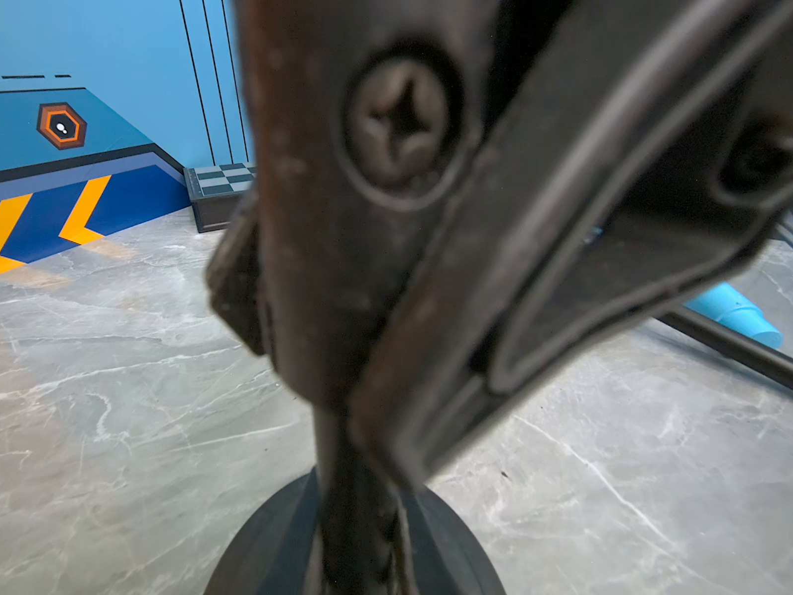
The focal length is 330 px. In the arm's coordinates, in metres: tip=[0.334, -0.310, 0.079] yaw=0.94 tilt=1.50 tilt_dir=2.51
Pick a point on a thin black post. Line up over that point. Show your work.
Thin black post: pixel (346, 464)
Where the gripper would land: (358, 590)
Offset right in the picture ≈ -0.002 m
Offset up in the picture ≈ -0.019 m (measured in the arm's xy plane; from this camera angle, the point appears above the landing spot)
Picture right, in the arm's axes = (cos(yaw), sin(yaw)) = (cos(0.94), sin(0.94)) = (0.590, 0.808)
Picture up, in the arm's axes = (-sin(yaw), cos(yaw)) = (-0.808, 0.590)
Move = offset right × picture right + offset up × picture up = -0.002 × (0.590, 0.808) + (-0.019) × (-0.808, 0.590) = (0.014, -0.013) m
Goal = tip + move = (0.334, -0.310) + (0.014, -0.013) = (0.348, -0.323) m
Distance to move = √(0.014² + (-0.013)²) = 0.019 m
Lined up before moving (within 0.02 m)? 0.019 < 0.02, so yes
